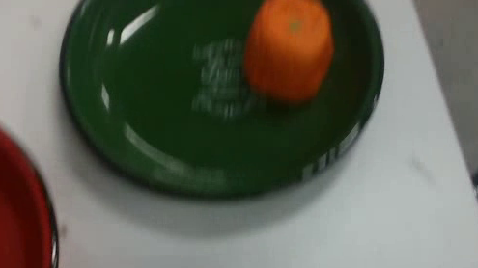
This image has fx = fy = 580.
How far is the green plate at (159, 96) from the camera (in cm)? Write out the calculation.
True span: about 21.6 cm
Edges: (61, 79), (381, 79)
Span in the image = 381 - 61 = 320 px
Distance from the camera = focal length * true span / span in the image = 580 * 21.6 / 320 = 39.1 cm
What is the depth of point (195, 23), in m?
0.446
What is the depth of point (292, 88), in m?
0.403
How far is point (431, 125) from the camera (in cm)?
41.4
